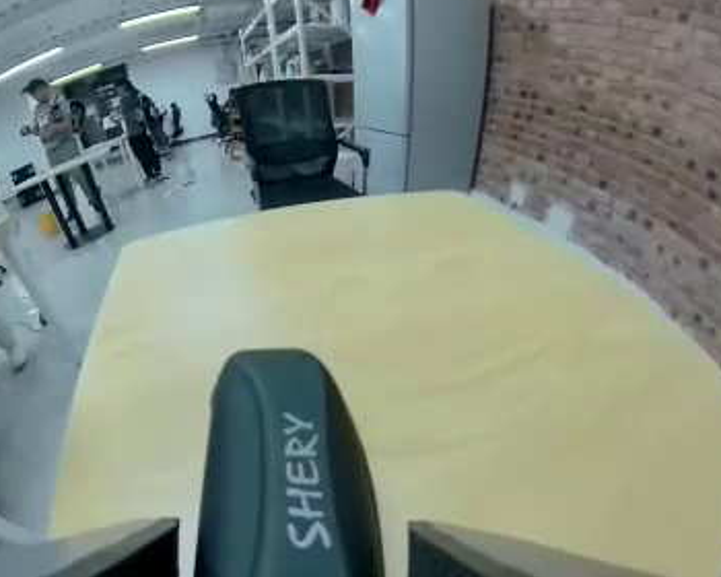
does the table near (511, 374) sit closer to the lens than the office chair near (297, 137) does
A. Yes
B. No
A.
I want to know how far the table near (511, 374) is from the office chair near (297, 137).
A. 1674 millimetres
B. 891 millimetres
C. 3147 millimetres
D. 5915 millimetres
A.
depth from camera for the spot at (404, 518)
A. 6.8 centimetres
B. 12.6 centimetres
B.
